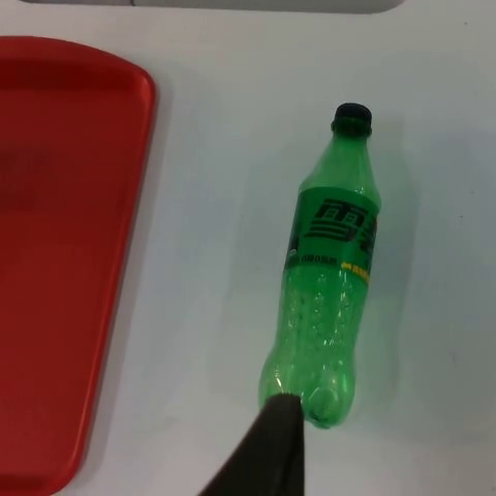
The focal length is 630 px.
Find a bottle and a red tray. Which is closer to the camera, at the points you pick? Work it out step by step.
Bottle: at (308, 364), depth ≈ 39.9 cm
Red tray: at (76, 105), depth ≈ 55.0 cm
Comparison: 39.9 < 55.0
Closer: bottle
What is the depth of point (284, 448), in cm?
9.2
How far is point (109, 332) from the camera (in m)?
0.47
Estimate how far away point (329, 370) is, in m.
0.40
